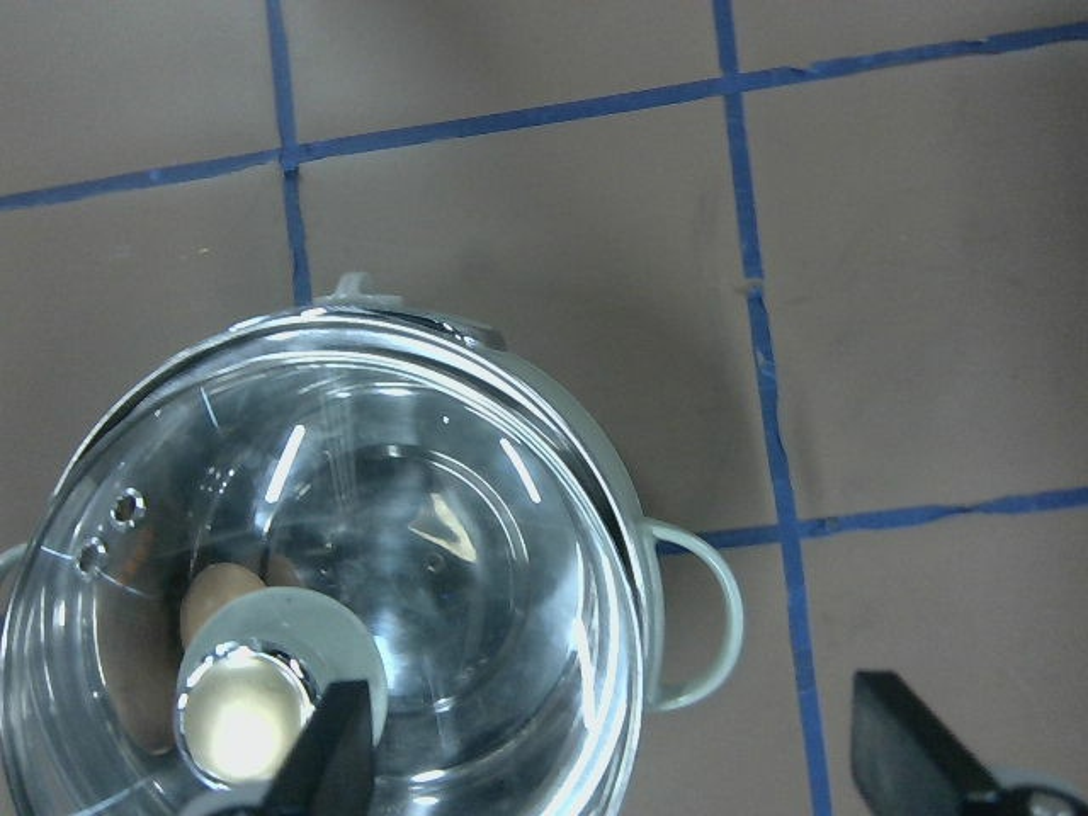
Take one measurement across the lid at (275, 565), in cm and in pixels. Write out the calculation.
Real span ≈ 22.9 cm
Edge pixels: (26, 565), (621, 565)
Span in pixels = 621 - 26 = 595 px
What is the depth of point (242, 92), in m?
0.440
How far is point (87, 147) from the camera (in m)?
0.447
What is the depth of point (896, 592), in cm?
40.6
